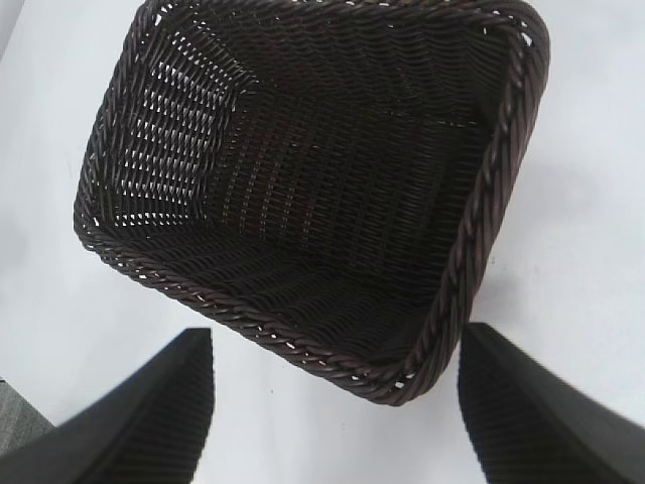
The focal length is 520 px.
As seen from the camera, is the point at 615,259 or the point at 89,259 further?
the point at 89,259

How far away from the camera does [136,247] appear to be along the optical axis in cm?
34.9

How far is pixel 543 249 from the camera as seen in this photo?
0.314m

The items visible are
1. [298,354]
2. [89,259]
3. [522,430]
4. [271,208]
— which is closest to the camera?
[522,430]

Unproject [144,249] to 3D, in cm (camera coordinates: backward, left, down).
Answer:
(-34.8, 12.1, 1.2)

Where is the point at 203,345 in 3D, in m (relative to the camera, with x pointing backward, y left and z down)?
(-0.111, 0.026, 0.025)

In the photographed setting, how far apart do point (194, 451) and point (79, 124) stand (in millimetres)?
548

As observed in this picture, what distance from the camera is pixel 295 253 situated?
380mm

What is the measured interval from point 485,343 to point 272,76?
0.343 metres

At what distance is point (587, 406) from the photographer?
83 millimetres

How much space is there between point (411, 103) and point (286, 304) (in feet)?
0.533

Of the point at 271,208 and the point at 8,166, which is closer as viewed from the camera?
the point at 271,208

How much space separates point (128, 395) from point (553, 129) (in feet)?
1.033

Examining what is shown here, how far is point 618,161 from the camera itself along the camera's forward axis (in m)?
0.309

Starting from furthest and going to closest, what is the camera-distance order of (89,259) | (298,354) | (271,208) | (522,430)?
(89,259)
(271,208)
(298,354)
(522,430)

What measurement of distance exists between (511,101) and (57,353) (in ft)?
1.512

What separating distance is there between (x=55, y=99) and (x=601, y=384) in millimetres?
608

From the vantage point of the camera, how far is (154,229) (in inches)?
15.53

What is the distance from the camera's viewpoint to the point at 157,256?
0.339m

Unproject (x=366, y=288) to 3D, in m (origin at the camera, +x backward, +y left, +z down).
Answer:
(-0.346, -0.027, 0.039)

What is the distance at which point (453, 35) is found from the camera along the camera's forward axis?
10.46 inches

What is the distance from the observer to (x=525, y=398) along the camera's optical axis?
0.087 m

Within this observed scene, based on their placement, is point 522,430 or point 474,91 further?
point 474,91
